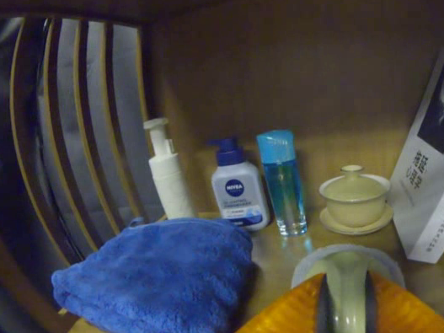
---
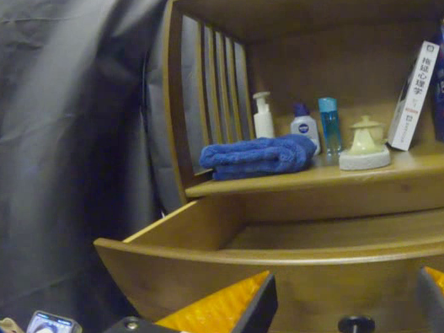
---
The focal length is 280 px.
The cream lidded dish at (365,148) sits 0.328 metres from the camera.
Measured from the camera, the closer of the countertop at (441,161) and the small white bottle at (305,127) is the countertop.
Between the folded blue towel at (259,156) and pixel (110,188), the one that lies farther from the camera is pixel (110,188).
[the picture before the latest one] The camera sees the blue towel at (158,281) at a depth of 0.197 metres.
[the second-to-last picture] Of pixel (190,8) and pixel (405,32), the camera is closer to pixel (405,32).
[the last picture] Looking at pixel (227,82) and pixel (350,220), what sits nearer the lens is pixel (350,220).
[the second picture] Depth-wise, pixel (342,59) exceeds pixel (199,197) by 0.155 metres.
